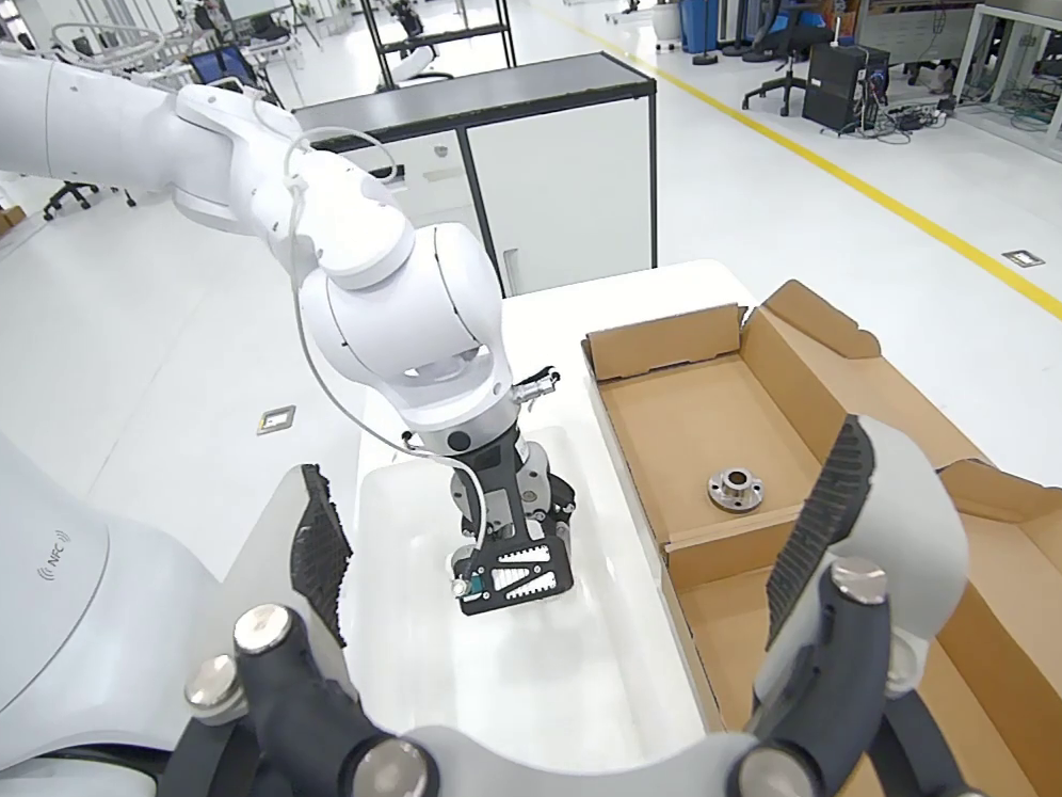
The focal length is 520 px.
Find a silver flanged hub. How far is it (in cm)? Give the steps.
Location: (736, 491)
Opposite edges: (708, 489), (762, 489)
Size in pixels = 762 − 708 = 54 px
True size ≈ 5.7 cm
Distance from the camera = focal length × true size / size in pixels = 520 × 5.7 / 54 = 54.9 cm
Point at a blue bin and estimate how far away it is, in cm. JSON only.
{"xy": [697, 26], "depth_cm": 450.3}
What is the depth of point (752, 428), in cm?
59.9
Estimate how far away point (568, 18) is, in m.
4.935
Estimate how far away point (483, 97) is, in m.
0.970
